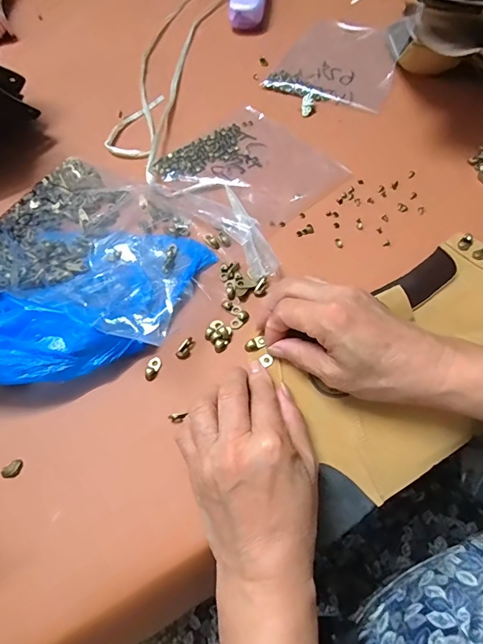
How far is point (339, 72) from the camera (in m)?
0.484
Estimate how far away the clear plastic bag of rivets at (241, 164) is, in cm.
40.9
